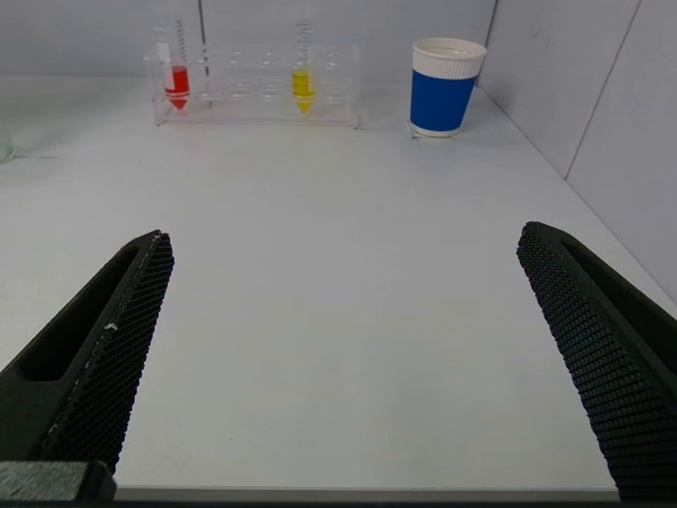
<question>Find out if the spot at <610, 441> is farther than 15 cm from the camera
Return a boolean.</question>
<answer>False</answer>
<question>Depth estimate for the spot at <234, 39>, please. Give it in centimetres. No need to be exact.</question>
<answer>Looks like 64 cm.</answer>
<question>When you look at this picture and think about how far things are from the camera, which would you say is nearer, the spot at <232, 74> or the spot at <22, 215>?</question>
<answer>The spot at <22, 215> is in front.</answer>
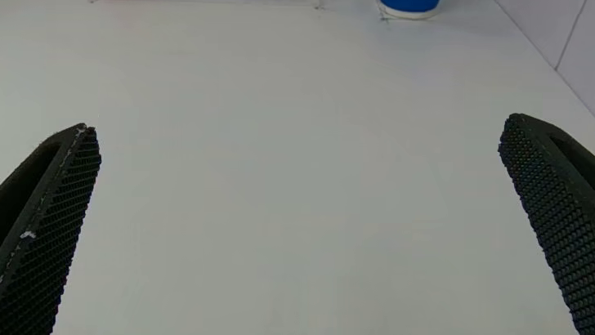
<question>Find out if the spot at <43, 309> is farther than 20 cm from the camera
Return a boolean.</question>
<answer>False</answer>
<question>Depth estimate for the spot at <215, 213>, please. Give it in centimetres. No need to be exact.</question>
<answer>Looks like 31 cm.</answer>
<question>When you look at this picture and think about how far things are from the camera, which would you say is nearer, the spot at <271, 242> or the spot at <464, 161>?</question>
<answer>The spot at <271, 242> is in front.</answer>
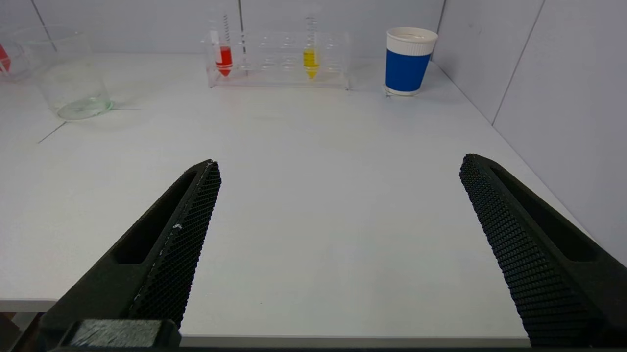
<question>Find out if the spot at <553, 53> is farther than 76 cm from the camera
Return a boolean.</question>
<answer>False</answer>
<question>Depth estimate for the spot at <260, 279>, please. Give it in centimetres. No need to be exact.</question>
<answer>Looks like 25 cm.</answer>
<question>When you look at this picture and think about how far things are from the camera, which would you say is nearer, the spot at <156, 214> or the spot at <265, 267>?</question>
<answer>The spot at <156, 214> is in front.</answer>
